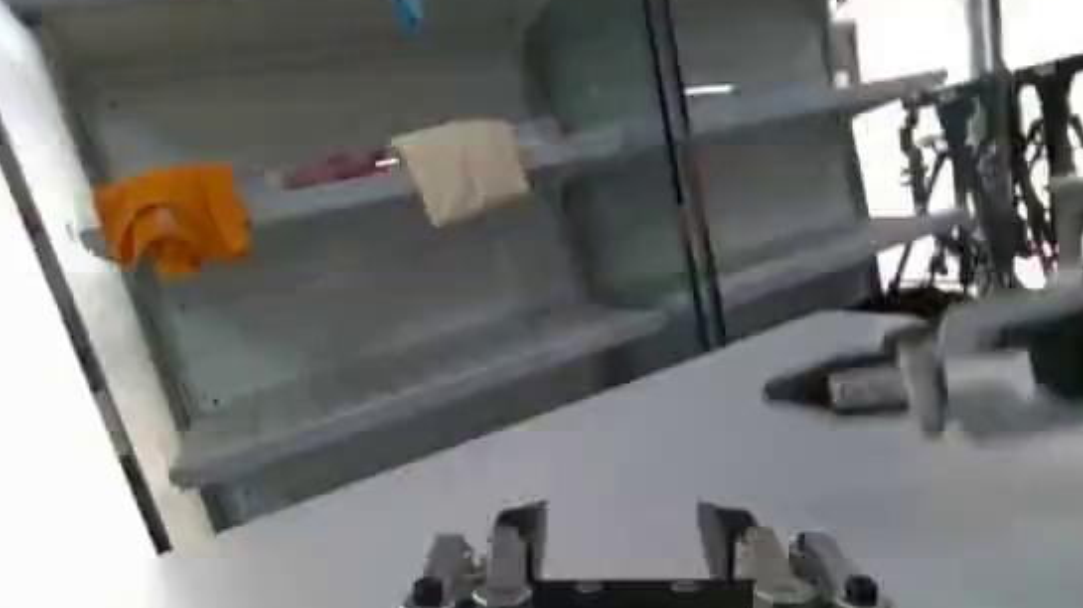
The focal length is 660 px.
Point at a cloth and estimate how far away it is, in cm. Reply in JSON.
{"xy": [173, 213], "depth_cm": 93.4}
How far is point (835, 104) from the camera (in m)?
1.539
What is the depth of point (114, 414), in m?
0.855
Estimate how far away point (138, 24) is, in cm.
105.2
